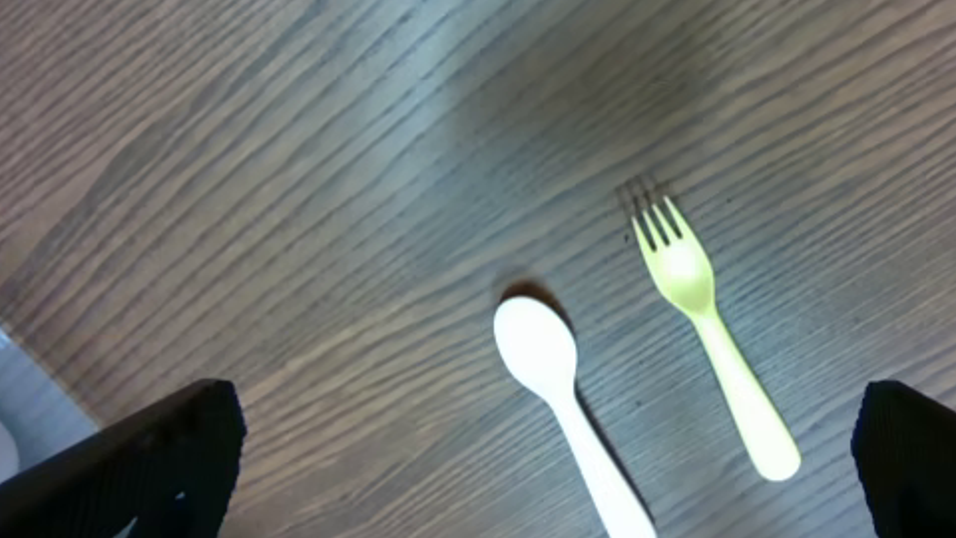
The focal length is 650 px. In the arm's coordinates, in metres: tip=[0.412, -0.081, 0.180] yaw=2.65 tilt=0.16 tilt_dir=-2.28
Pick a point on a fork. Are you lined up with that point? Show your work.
Fork: pixel (678, 264)
Where the gripper would land: (525, 144)
Error right in the picture ~ 0.067 m
Error up in the picture ~ -0.050 m
Picture right, in the arm's axes = (cos(yaw), sin(yaw)) = (cos(2.65), sin(2.65)) = (-0.882, 0.472)
Picture up, in the arm's axes = (-sin(yaw), cos(yaw)) = (-0.472, -0.882)
Move = error right * picture right + error up * picture up = 0.067 * (-0.882, 0.472) + (-0.050) * (-0.472, -0.882) = (-0.035, 0.076) m
Target = tip + move = (0.412, -0.081) + (-0.035, 0.076) = (0.377, -0.005) m
Length of the move = sqrt((-0.035)**2 + 0.076**2) = 0.084 m
Lined up (within 0.02 m)? 0.084 >= 0.02, so no
